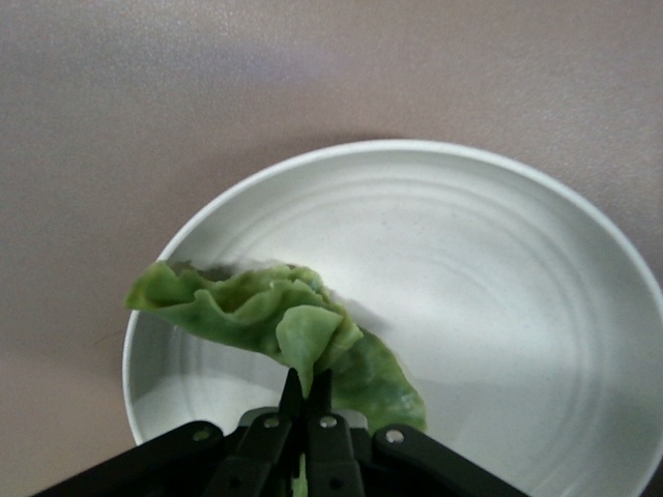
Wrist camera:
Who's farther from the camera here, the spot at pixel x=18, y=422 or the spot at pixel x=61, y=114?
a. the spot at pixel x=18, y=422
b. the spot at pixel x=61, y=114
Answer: a
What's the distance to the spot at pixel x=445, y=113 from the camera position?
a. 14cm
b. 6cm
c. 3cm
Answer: a
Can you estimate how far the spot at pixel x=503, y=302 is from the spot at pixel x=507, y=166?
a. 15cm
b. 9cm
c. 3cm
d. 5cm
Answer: d
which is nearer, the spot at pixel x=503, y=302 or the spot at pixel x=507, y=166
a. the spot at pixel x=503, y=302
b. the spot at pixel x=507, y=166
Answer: b
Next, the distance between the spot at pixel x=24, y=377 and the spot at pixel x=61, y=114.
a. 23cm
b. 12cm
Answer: b
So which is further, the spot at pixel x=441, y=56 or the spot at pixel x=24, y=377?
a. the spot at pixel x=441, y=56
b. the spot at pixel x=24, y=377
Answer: b
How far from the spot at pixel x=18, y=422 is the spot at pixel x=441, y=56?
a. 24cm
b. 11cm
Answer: a
